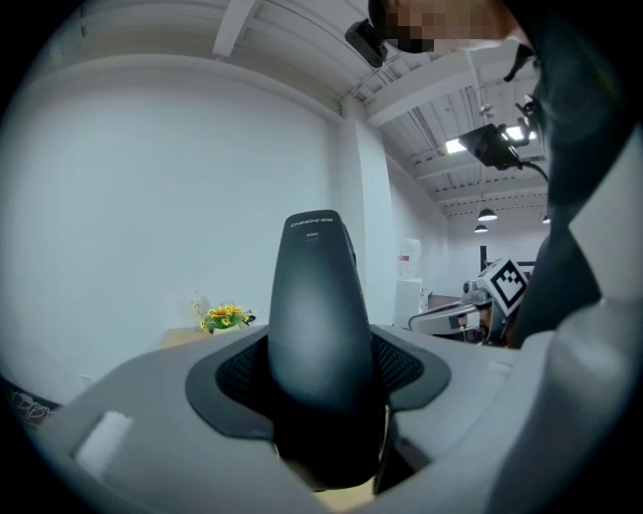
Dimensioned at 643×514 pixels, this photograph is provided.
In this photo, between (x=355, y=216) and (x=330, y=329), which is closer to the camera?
(x=330, y=329)

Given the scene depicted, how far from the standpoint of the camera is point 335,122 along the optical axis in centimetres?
134.4

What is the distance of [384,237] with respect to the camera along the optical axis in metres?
1.346

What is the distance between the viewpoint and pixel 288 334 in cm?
8.5

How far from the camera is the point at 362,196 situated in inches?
47.59

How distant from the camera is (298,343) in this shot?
0.266 feet

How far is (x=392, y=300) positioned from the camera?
4.550ft

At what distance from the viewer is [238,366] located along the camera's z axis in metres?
0.064

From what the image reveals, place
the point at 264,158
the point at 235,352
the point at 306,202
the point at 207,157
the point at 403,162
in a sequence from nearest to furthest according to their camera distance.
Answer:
the point at 235,352 < the point at 207,157 < the point at 264,158 < the point at 306,202 < the point at 403,162

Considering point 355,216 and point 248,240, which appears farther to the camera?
point 355,216

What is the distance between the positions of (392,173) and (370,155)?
1.024 m

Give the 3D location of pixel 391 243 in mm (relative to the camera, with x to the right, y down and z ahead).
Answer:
(690, -120, 1417)

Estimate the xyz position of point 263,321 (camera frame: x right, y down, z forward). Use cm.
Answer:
(-34.5, 39.7, 83.1)

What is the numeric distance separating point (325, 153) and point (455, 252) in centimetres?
471.8

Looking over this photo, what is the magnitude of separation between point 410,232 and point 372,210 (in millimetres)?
1466

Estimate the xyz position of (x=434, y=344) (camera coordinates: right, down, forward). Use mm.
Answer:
(64, 51, 67)

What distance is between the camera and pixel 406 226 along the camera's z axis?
2.208 meters

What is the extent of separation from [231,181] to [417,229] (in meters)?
2.873

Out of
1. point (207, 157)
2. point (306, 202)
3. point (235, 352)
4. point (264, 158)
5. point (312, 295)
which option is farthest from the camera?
point (306, 202)

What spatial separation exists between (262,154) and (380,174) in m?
1.145

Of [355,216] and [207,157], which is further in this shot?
[355,216]

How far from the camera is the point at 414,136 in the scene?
193.0 cm

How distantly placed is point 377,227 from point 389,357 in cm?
132.9
